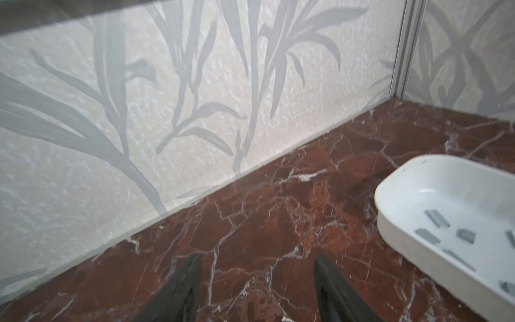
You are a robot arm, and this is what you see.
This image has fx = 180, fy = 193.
Suppose a camera move to centre the staples located at (437, 219) is too small. Which side of centre will the staples located at (437, 219) still be on, left or right? right
Suppose you stand behind the camera facing the same way. Which shoulder, right or left, is the white tray located at (390, 223) farther from? left
Which side edge of the image is the staples located at (437, 219) close to, right or left? right
Which side border of the image, right or left, has more space between it and the white tray located at (390, 223)? left
